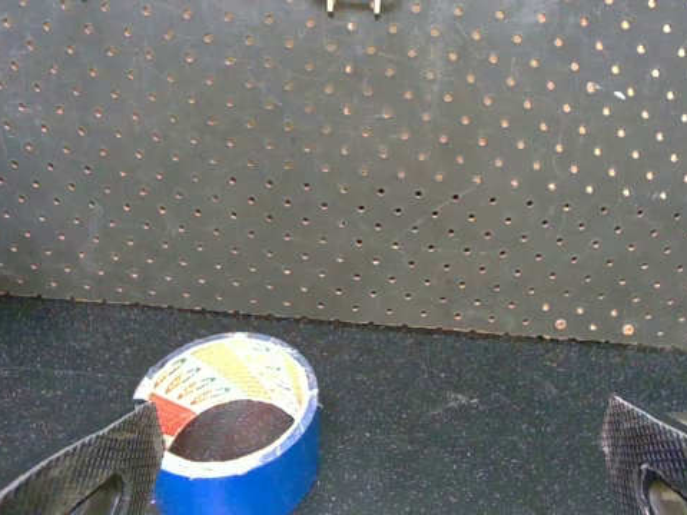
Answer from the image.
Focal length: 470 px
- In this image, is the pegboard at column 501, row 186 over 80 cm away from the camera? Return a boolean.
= false
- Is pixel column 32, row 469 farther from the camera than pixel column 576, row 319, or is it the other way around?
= pixel column 576, row 319
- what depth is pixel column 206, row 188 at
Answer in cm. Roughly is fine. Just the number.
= 33
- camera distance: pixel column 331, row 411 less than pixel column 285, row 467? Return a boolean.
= false
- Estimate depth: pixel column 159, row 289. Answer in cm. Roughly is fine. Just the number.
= 37
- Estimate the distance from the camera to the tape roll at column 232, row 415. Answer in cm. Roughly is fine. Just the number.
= 28
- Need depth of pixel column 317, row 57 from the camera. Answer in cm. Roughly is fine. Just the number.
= 30
